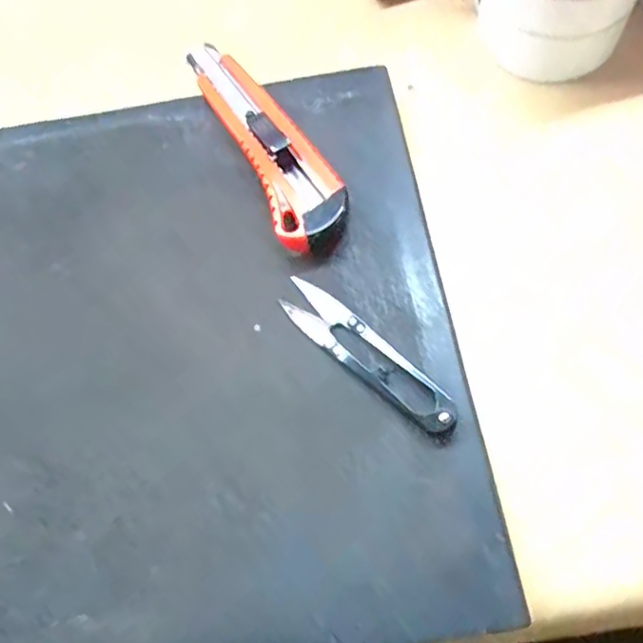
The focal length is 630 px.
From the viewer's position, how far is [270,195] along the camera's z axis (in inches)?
11.90

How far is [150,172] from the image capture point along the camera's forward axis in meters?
0.355

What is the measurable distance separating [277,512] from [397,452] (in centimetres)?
5.7

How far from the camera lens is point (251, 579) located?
25.5 cm

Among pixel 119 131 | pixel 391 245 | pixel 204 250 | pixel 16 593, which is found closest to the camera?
pixel 16 593

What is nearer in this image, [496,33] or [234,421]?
[234,421]

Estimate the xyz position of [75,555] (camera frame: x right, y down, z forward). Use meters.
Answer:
(-0.103, 0.098, 0.263)

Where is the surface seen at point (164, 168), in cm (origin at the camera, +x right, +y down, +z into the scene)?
(-8.9, -8.7, 35.6)

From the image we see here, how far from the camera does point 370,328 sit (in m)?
0.289

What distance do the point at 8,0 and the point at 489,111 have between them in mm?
407

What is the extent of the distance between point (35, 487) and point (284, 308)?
0.137 m

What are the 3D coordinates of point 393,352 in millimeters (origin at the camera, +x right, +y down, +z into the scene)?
(32, 14, 282)

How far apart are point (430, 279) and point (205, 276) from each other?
6.10 inches

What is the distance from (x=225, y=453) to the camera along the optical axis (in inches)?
10.82

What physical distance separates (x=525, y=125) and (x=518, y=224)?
5.8 cm

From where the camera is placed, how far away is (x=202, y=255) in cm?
38.5

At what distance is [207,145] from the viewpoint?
357mm

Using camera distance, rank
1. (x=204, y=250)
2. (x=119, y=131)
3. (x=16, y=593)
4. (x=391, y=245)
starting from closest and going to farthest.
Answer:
1. (x=16, y=593)
2. (x=391, y=245)
3. (x=119, y=131)
4. (x=204, y=250)

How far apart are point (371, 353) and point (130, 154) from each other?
0.589ft

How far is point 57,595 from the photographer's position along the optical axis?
25.8cm

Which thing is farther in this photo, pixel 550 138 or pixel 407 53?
pixel 407 53

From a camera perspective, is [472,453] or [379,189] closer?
[472,453]

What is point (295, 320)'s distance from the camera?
0.961ft
